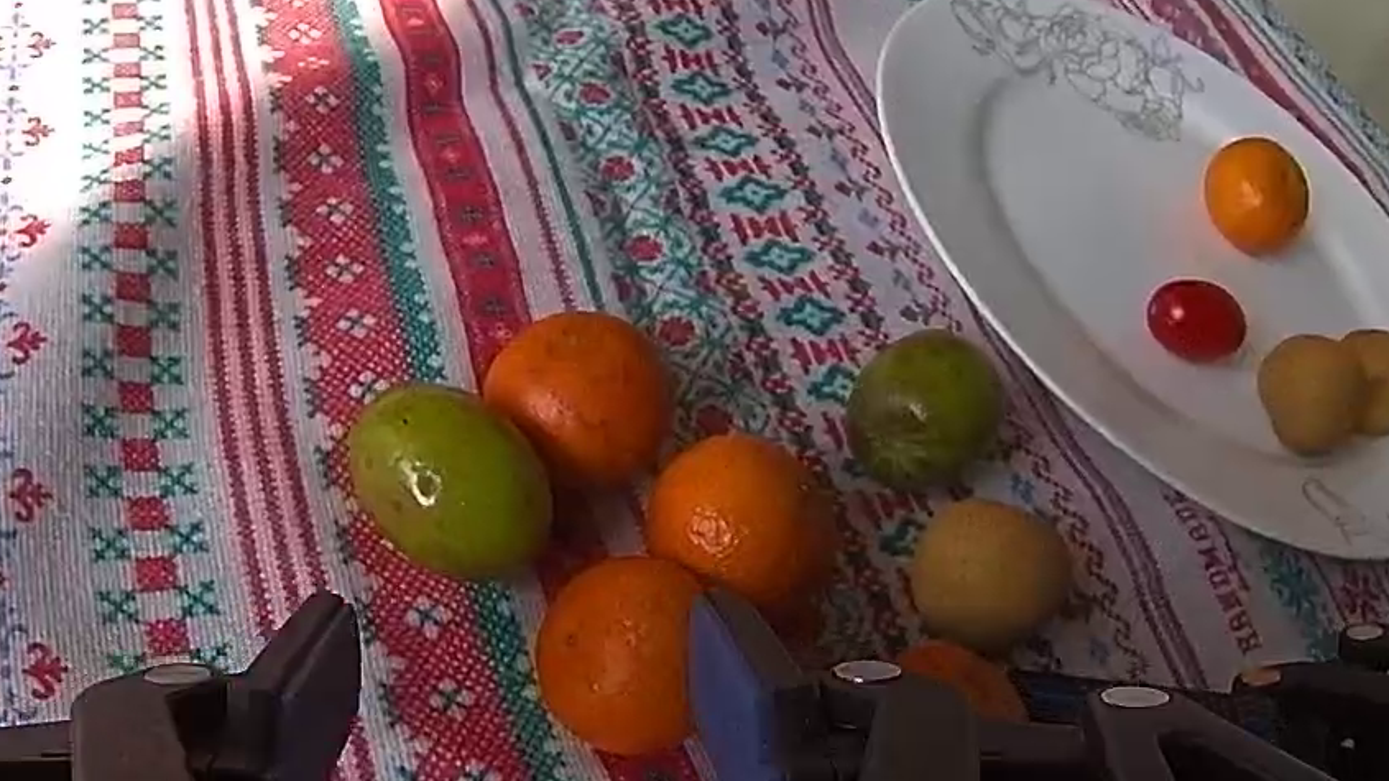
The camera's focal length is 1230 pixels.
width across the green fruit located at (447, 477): 1.4 inches
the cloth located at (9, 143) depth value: 9.2 inches
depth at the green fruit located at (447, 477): 7.2 inches
